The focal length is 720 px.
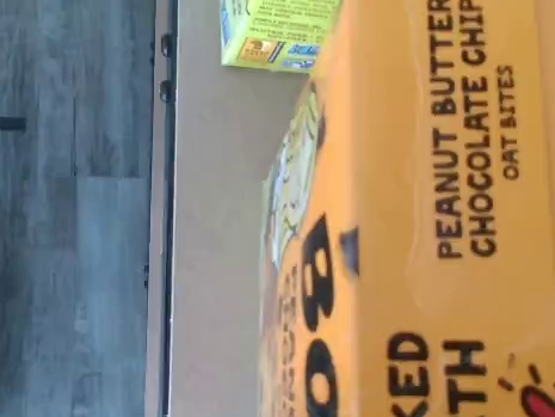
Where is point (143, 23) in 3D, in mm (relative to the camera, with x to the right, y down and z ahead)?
(-195, -269, 1053)

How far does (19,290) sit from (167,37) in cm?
72.7

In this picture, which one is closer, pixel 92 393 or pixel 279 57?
pixel 279 57

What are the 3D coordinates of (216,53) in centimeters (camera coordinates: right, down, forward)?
(-2.4, -6.0, 28.2)

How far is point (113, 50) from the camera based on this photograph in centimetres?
103.7

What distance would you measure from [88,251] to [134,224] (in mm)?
72

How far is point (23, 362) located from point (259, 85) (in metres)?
0.76

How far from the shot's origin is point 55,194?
97.7cm

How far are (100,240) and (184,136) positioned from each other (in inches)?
28.93

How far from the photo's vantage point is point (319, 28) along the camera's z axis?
0.811 ft

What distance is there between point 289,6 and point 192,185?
0.249 feet

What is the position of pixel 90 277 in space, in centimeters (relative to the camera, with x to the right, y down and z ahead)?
(-25.3, 9.3, 96.1)

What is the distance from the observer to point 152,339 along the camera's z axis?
88.5 cm

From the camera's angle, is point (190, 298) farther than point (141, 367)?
No

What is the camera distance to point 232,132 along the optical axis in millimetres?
277

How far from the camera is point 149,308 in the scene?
2.962ft

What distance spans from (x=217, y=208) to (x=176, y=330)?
0.05 metres

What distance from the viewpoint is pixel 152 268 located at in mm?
911

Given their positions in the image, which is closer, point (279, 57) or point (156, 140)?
point (279, 57)

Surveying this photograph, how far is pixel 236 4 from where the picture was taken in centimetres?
25.0

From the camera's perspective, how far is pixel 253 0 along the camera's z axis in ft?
0.76
